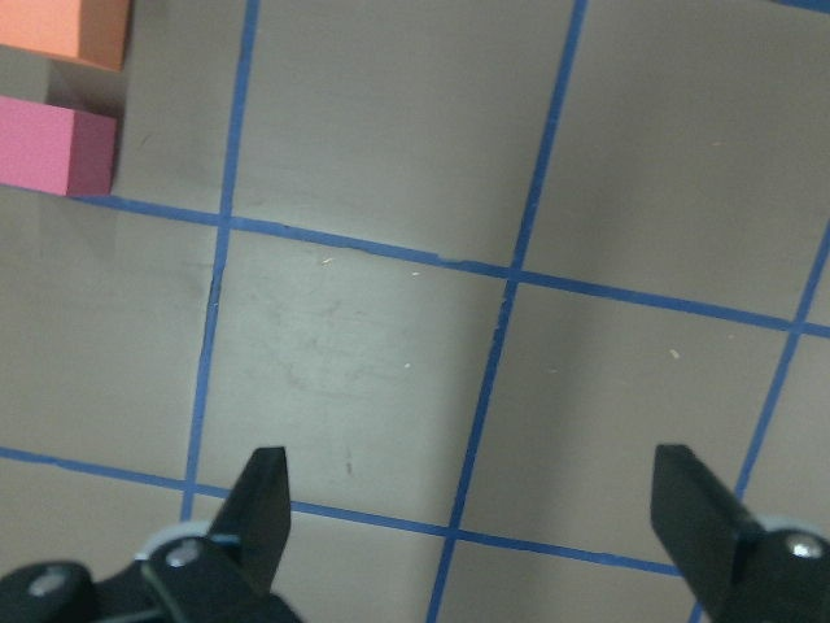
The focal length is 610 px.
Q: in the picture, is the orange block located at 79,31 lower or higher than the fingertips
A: higher
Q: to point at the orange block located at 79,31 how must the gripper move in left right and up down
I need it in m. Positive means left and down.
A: (0.252, -0.171)
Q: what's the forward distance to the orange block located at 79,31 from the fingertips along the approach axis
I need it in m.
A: 0.286
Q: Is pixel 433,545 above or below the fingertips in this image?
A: below
